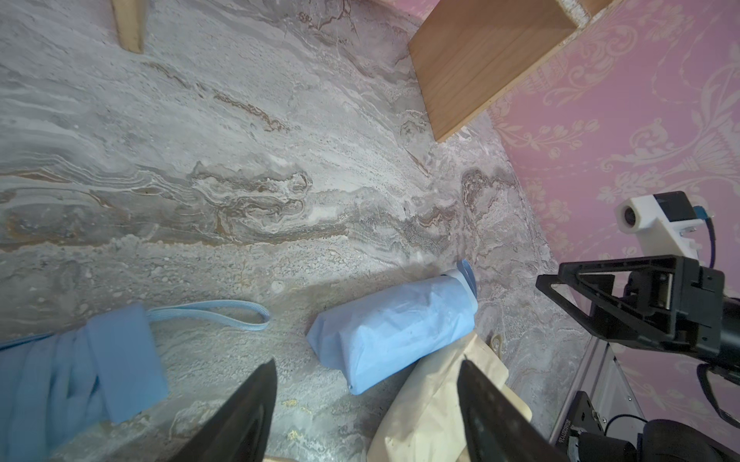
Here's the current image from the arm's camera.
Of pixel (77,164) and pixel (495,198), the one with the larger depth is pixel (495,198).
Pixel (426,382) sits 0.228 metres from the camera.
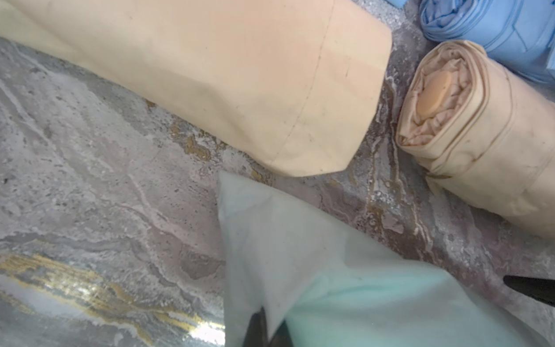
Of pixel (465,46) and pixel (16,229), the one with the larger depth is pixel (465,46).
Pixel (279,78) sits 0.119 metres from the camera.
